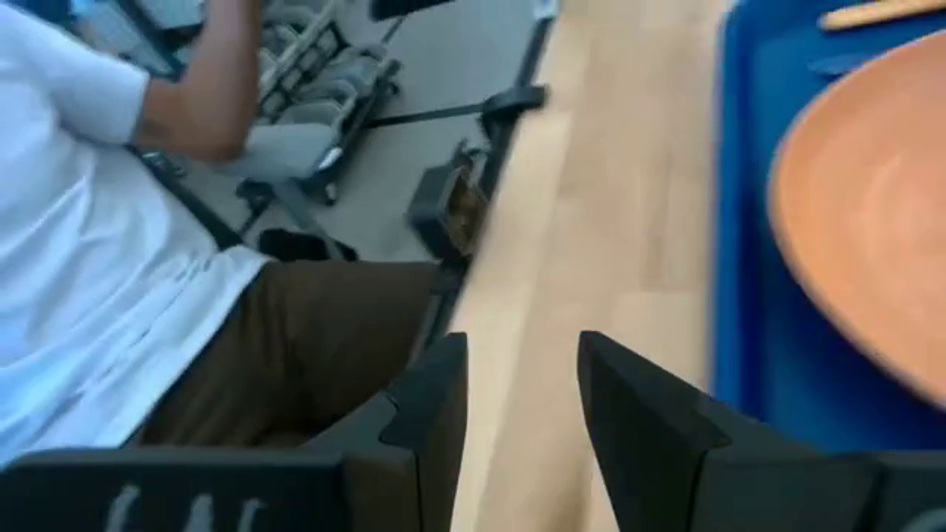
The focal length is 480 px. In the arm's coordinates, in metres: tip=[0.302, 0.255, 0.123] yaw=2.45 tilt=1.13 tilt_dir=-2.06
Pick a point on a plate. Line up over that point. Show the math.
Plate: at (872, 251)
Spot straight below the gripper: (618, 501)
Offset right in the picture ≈ 0.129 m
Offset up in the picture ≈ 0.084 m
Picture right, in the arm's axes = (cos(yaw), sin(yaw)) = (cos(2.45), sin(2.45)) = (-0.770, 0.638)
Picture up, in the arm's axes = (-sin(yaw), cos(yaw)) = (-0.638, -0.770)
Move = offset right × picture right + offset up × picture up = 0.129 × (-0.770, 0.638) + 0.084 × (-0.638, -0.770) = (-0.153, 0.018) m
New position = tip + move = (0.302, 0.255) + (-0.153, 0.018) = (0.149, 0.273) m
Distance to move = √((-0.153)² + 0.018²) = 0.154 m
Already lined up (within 0.02 m)? 0.154 ≥ 0.02, so no
